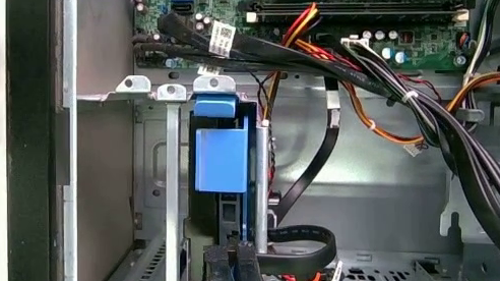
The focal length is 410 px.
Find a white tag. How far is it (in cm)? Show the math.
Position in the image: (224, 33)
Endpoints: (217, 54), (225, 23)
Size in pixels = √((225 - 217)² + (54 - 23)²) = 32 px
True size ≈ 1.9 cm
Depth = focal length · true size / size in pixels = 410 · 1.9 / 32 = 24.3 cm
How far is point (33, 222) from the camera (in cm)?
16.0
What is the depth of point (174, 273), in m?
0.174
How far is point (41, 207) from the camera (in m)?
0.160
